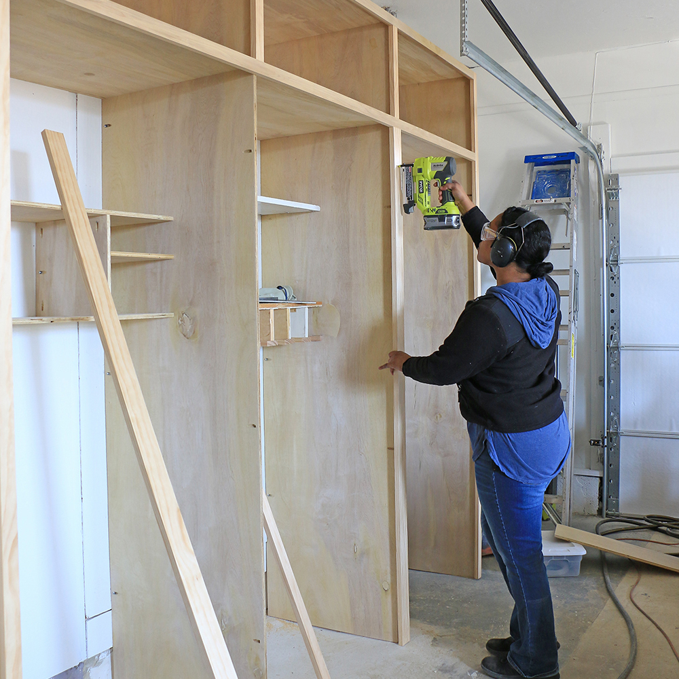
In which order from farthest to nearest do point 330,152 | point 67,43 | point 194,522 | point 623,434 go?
point 623,434 → point 330,152 → point 194,522 → point 67,43

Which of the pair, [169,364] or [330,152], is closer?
[169,364]

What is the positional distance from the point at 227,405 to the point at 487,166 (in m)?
3.31

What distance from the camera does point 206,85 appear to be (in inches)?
77.0

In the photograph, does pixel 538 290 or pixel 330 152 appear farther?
pixel 330 152

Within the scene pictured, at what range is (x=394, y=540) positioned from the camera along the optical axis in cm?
260

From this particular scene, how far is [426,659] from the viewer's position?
2525 millimetres

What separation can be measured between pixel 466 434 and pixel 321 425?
97 centimetres

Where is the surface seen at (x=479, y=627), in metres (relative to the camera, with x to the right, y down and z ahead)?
(0.61, 1.24, 2.78)

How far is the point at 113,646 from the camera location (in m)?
2.22

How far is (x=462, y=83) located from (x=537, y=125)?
4.89 feet

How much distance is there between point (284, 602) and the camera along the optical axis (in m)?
2.83

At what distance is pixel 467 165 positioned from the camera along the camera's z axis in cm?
321

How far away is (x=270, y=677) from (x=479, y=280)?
2.03 meters

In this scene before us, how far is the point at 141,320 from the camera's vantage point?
2.12 metres

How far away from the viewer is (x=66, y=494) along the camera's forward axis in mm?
2084

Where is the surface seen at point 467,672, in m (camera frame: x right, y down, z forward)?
(0.48, 1.26, 2.43)

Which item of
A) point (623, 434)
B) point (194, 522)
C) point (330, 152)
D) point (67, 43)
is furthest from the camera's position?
point (623, 434)

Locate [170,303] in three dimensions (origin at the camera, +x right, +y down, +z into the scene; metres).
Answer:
(-0.54, -0.12, 2.05)

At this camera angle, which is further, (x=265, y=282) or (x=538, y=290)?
(x=265, y=282)

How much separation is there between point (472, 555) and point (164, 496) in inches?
85.5

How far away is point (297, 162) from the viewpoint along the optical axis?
2752 mm

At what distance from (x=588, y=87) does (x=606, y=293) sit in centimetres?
139
